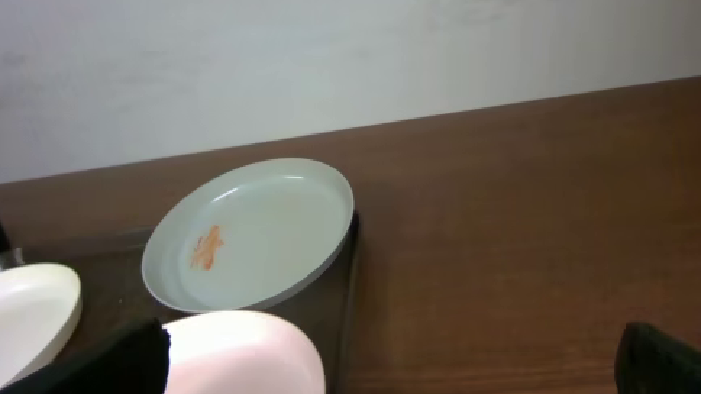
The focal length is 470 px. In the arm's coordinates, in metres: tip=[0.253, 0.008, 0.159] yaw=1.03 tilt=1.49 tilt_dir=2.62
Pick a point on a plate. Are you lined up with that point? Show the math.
Plate: at (246, 239)
Going straight down, the gripper lands: below the image
Gap right in the image ≈ -0.165 m
Gap up in the image ≈ 0.277 m
Image right, in the arm's axes = (cos(yaw), sin(yaw)) = (cos(1.03), sin(1.03)) = (0.515, 0.857)
Image up, in the arm's axes = (-sin(yaw), cos(yaw)) = (-0.857, 0.515)
Move = gap right * image right + gap up * image up = -0.165 * (0.515, 0.857) + 0.277 * (-0.857, 0.515) = (-0.322, 0.001) m
Goal = tip + move = (0.253, 0.008) + (-0.322, 0.001) = (-0.069, 0.009) m
Distance to move = sqrt((-0.322)^2 + 0.001^2) = 0.322 m
Lined up (within 0.02 m)? 0.322 >= 0.02, so no
